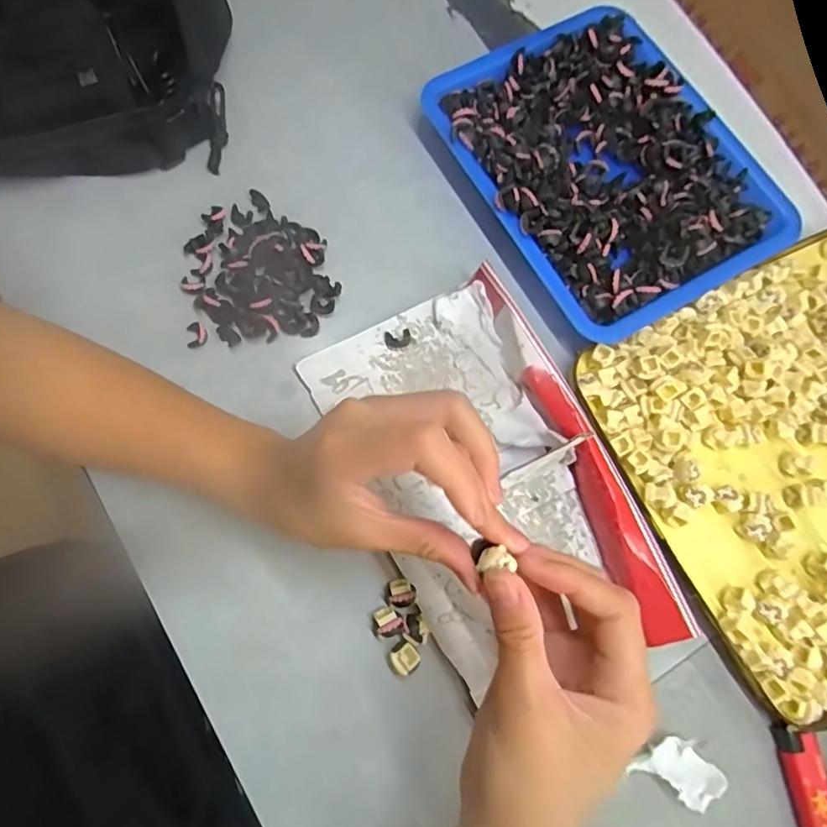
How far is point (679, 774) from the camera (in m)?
0.283
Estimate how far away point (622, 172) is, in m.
0.354
